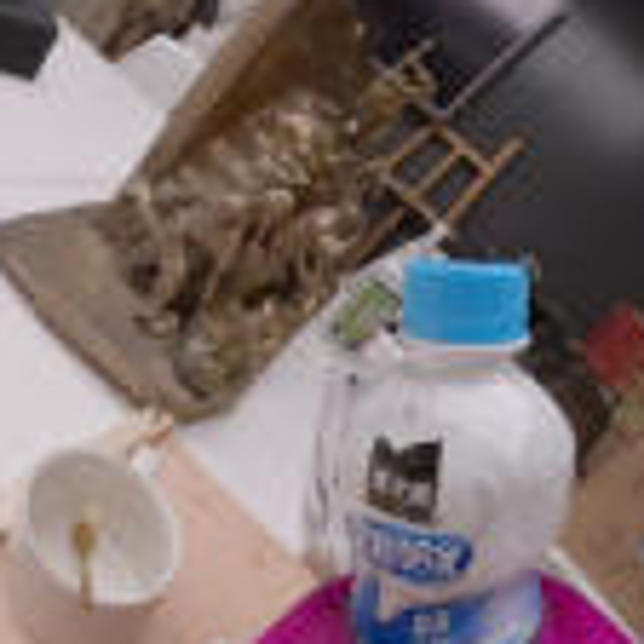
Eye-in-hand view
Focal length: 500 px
**Kindly provide the distance between the spot at pixel [221, 347] and the white cup at [89, 549]. [m] Number only.**
0.202

**depth of the spot at pixel [221, 347]
[m] Number only.**
0.410

**Of the white cup at [89, 549] and the spot at pixel [140, 77], which has the smaller depth?**
white cup at [89, 549]

**Okay, the spot at pixel [359, 261] versus the spot at pixel [48, 342]: which one's closer to the camera?**
spot at pixel [48, 342]

